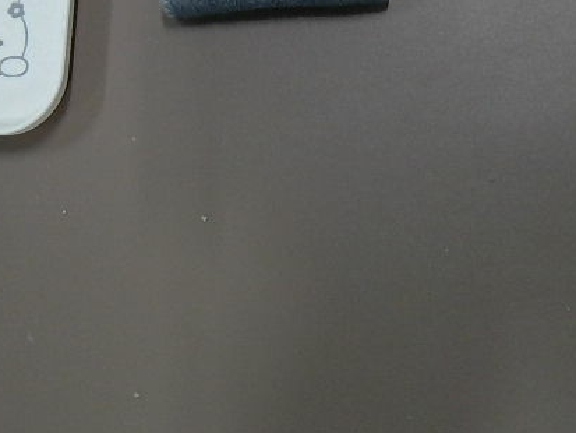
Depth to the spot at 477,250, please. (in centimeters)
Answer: 30.4
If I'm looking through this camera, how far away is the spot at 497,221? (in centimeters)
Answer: 30.3
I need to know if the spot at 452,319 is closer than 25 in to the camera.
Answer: Yes.
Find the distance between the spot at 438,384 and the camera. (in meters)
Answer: 0.303
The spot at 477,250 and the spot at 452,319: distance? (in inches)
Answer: 1.4
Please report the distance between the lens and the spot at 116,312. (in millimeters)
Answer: 342
